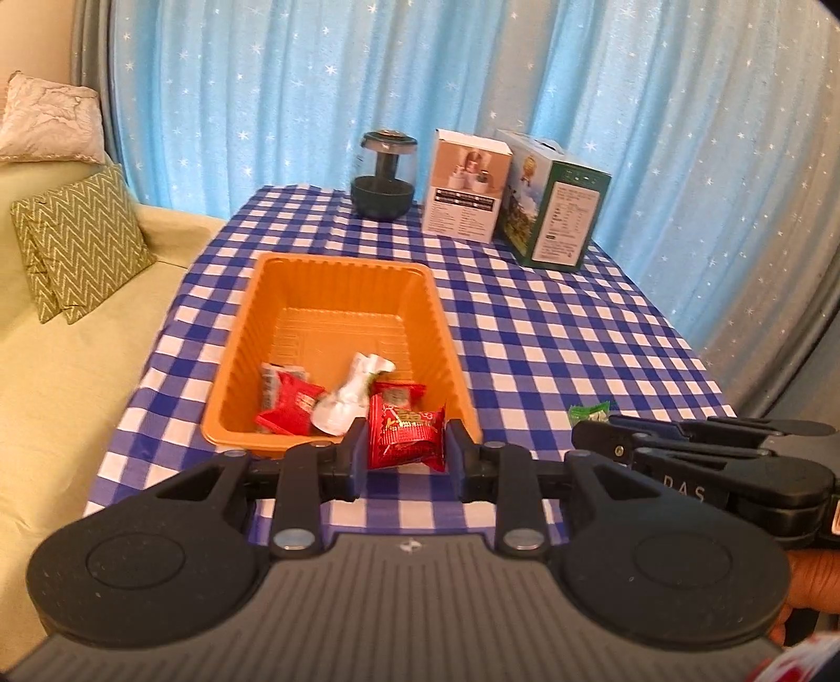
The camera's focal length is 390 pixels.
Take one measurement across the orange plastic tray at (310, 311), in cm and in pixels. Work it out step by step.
True size ≈ 21.9 cm
Edges: (221, 359), (452, 341)
Size in the image = √((452 − 221)² + (359 − 341)²) = 232 px
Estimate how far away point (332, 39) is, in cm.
76.9
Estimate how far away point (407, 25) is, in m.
0.714
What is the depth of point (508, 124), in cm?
76.9
